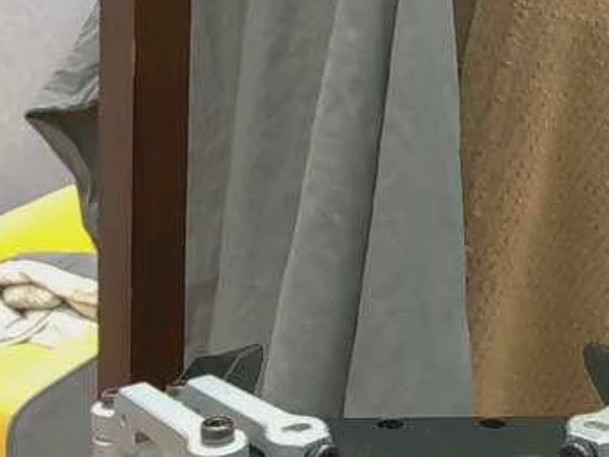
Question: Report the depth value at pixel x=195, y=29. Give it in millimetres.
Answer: Close to 459 mm.

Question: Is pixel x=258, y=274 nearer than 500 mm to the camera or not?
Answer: Yes

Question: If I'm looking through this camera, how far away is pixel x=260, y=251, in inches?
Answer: Roughly 16.7 in from the viewpoint.

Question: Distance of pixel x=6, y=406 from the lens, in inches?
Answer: It's roughly 47.0 in from the lens.

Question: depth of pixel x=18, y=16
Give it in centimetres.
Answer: It's 216.7 cm away.

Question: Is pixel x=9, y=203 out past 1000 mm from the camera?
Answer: Yes

